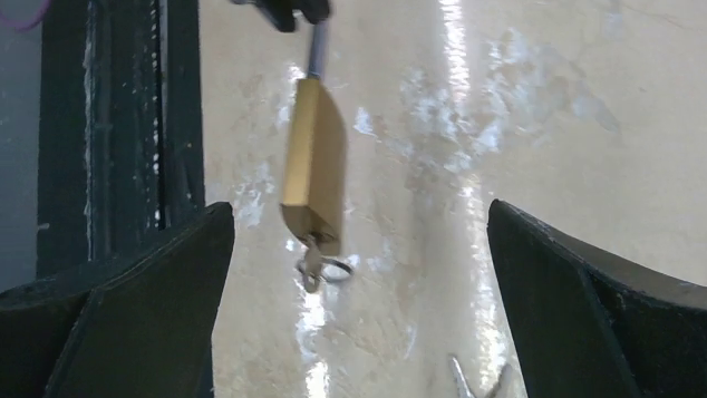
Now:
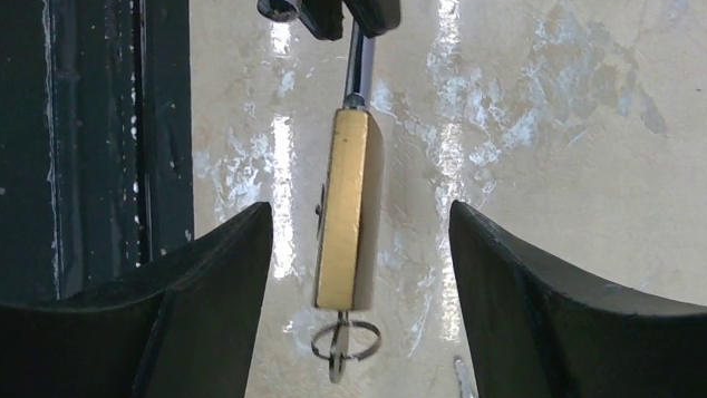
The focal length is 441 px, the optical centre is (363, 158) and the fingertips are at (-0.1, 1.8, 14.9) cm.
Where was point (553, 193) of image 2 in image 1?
[524, 193]
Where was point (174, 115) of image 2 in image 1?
[190, 153]
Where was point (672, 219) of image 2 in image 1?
[638, 207]
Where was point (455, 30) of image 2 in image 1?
[422, 59]
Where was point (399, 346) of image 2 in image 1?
[396, 347]
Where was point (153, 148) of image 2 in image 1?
[173, 182]
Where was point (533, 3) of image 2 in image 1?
[486, 31]
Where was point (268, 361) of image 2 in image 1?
[276, 370]
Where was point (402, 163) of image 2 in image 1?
[385, 176]
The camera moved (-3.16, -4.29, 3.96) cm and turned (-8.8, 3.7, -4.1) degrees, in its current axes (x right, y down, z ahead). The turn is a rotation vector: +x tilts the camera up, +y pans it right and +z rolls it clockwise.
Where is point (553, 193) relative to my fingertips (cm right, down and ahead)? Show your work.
Match in image 1: (524, 193)
Lens distortion: small
Corrected for the turn = (524, 193) rotated by (8.8, -3.7, 4.1) degrees = (492, 135)
Disparity in x = 492 - 553 = -61 px
Pixels from centre = 492 - 363 = 129 px
Depth = (focal length * move right - pixels from centre * move ahead) / disparity = (441 * (-3.16) - 129 * 3.96) / (-61) = (-1393.56 - 510.84) / (-61) = -1904.4 / (-61) = 31.2 cm
Right of the camera = (x - centre x) * depth / focal length = (553 - 363) * 31.2 / 441 = 13.4 cm
Down from the camera = (y - centre y) * depth / focal length = (193 - 158) * 31.2 / 441 = 2.5 cm
Offset = (right, down, depth) - fingertips = (13.4, 2.5, 31.2) - (-0.1, 1.8, 14.9) = (13.5, 0.7, 16.3) cm
Would the fingertips close on that exact spot? no
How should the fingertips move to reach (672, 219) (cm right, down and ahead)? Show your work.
Match in image 1: (638, 207)
Lens distortion: small
Corrected for the turn = (638, 207) rotated by (8.8, -3.7, 4.1) degrees = (596, 156)
Disparity in x = 596 - 672 = -76 px
Pixels from centre = 596 - 363 = 233 px
Depth = (focal length * move right - pixels from centre * move ahead) / disparity = (441 * (-3.16) - 233 * 3.96) / (-76) = (-1393.56 - 922.68) / (-76) = -2316.24 / (-76) = 30.5 cm
Right of the camera ≈ 21.8 cm
Down from the camera ≈ 4.3 cm
Offset = (right, down, depth) - fingertips = (21.8, 4.3, 30.5) - (-0.1, 1.8, 14.9) = (21.9, 2.5, 15.6) cm
Would the fingertips close on that exact spot? no
